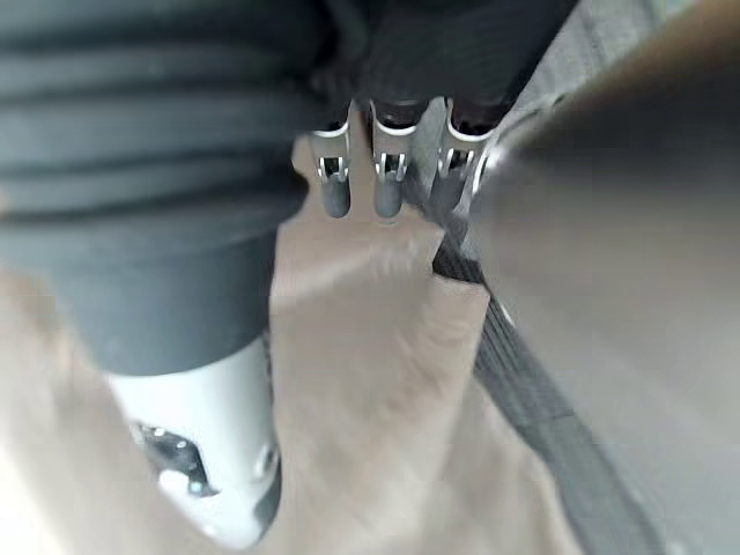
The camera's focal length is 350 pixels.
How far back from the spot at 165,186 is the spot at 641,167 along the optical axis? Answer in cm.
The spot at 641,167 is farther by 6.1 centimetres.
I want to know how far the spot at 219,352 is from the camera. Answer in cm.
The depth is 6.3 centimetres.
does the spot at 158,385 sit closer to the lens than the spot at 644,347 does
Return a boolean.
True
